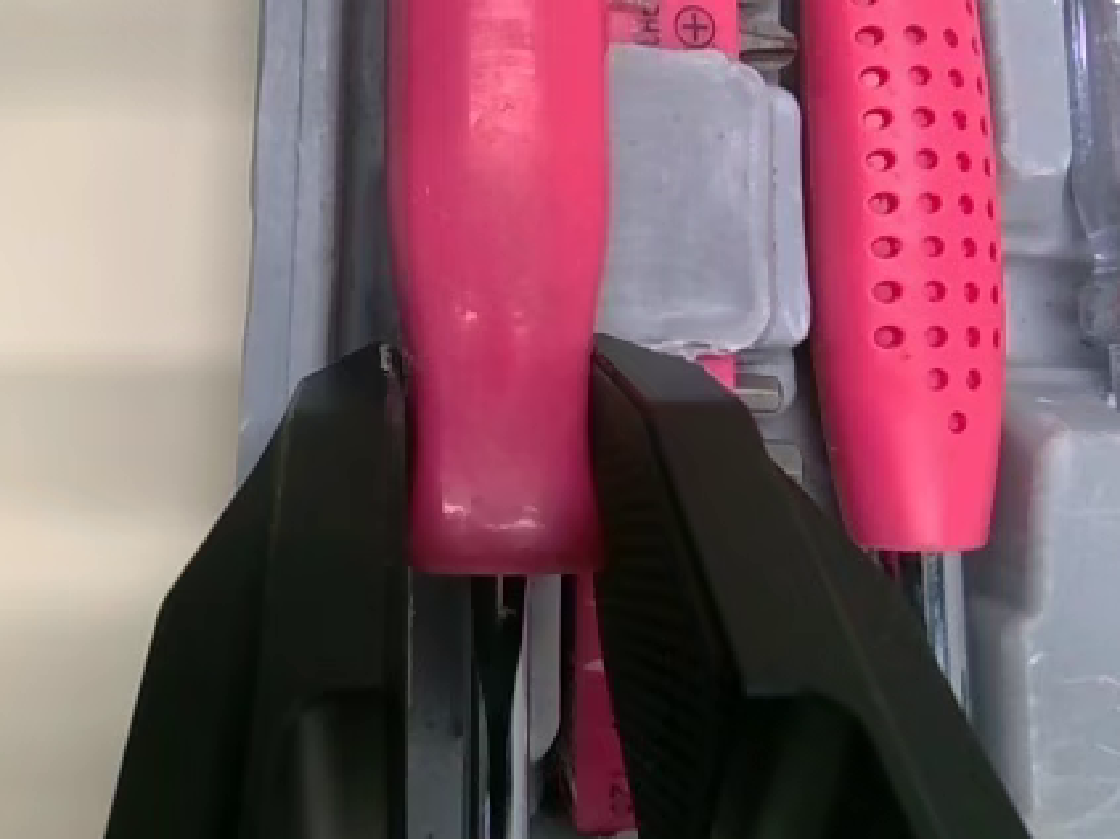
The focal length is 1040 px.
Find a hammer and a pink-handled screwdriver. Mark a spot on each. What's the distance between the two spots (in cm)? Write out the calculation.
Hammer: at (898, 112), depth: about 10.8 cm
Pink-handled screwdriver: at (493, 112), depth: about 8.9 cm
Difference across the image: about 4.4 cm
Depth difference = 10.8 - 8.9 = 1.9 cm
Straight-line distance = sqrt(difference across the image^2 + depth difference^2) = sqrt(4.4^2 + 1.9^2) = 4.8 cm
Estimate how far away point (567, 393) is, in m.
0.087
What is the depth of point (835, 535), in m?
0.068
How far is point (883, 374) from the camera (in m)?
0.106
